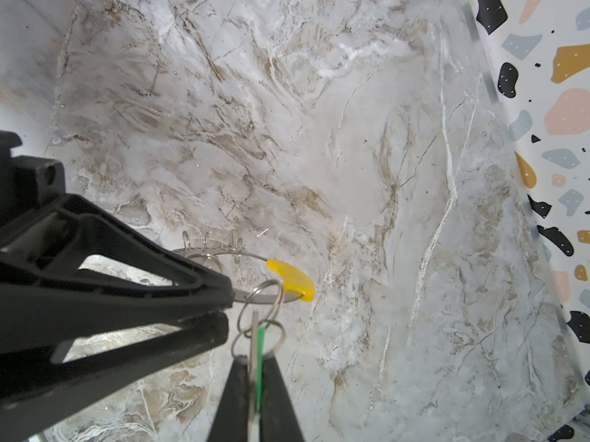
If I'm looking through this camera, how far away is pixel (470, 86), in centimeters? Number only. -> 44.9
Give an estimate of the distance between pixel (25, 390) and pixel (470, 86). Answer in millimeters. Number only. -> 556
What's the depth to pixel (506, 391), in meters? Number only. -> 0.499
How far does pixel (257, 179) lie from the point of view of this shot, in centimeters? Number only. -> 34.4
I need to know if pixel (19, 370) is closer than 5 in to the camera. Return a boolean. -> true
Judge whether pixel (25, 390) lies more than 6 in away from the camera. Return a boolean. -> false
